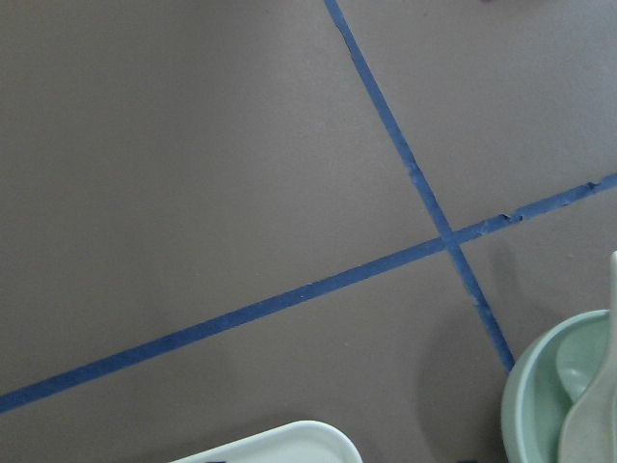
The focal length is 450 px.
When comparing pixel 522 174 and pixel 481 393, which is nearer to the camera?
pixel 481 393

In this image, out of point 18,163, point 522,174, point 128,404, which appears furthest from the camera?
point 522,174

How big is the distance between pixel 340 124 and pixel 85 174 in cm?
18.7

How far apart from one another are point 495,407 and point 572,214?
0.155 meters

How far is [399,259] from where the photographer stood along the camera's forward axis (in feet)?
1.026

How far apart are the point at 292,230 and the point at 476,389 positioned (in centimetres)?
16.0

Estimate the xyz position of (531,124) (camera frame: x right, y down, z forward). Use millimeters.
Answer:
(176, -87, 355)

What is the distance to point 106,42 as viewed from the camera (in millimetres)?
344

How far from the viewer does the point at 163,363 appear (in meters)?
0.280

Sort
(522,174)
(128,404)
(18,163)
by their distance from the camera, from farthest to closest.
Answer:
(522,174)
(18,163)
(128,404)

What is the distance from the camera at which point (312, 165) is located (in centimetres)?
32.9

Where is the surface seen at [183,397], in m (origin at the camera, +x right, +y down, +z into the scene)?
(-0.077, 0.100, 0.275)

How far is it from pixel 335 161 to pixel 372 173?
1.14 inches

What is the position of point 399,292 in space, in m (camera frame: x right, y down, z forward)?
(0.062, 0.040, 0.306)

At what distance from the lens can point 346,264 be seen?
30.9 centimetres

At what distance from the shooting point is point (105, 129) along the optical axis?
32.3 cm

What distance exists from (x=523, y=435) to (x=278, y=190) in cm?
21.0

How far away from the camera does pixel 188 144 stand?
32.5 centimetres

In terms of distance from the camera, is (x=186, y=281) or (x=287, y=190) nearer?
(x=186, y=281)

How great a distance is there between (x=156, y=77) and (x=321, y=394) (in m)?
0.258

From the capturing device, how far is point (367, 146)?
1.106 ft

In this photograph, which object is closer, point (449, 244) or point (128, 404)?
point (128, 404)

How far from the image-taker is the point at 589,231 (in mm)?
332
